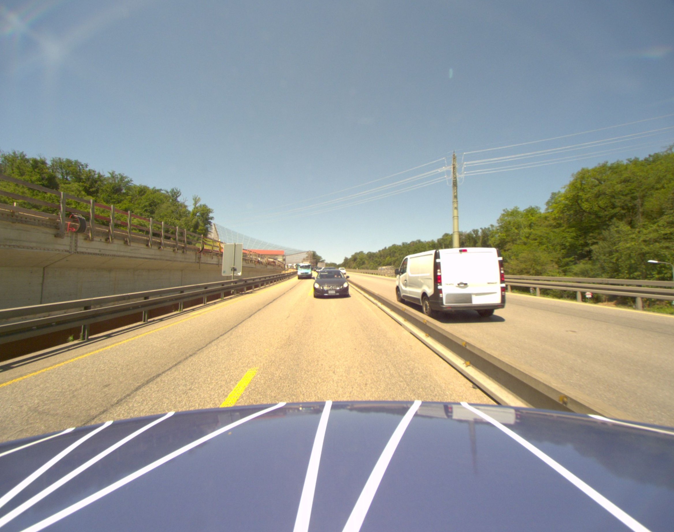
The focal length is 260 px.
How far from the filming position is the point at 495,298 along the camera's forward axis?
5.22 metres

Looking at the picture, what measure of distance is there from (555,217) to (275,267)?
68817mm

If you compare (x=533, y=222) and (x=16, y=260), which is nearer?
(x=16, y=260)

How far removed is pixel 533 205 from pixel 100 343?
299 feet

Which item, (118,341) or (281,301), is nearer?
(118,341)

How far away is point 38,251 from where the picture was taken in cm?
868

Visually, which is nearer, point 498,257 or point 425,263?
point 498,257

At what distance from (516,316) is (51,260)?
1466cm

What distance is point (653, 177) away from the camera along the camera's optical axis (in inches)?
1877

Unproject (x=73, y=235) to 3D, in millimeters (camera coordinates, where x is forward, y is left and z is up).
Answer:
(9796, 10095, 1159)

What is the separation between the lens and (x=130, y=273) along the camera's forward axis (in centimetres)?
1427

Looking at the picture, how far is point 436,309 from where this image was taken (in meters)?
6.78

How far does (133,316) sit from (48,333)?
6.88 ft

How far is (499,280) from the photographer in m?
5.26

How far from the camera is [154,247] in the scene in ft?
48.4

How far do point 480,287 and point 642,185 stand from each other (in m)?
66.2

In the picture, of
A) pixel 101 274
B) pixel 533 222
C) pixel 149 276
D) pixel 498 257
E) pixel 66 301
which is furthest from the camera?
pixel 533 222

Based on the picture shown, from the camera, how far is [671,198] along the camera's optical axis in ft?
125

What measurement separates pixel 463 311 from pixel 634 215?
220 ft

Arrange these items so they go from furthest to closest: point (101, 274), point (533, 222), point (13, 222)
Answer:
1. point (533, 222)
2. point (101, 274)
3. point (13, 222)

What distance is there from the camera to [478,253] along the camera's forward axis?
5341 mm

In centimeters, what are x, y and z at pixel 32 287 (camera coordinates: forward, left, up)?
(936, 1125, -81)

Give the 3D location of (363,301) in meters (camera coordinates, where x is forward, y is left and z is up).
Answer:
(12.42, -1.24, -1.70)
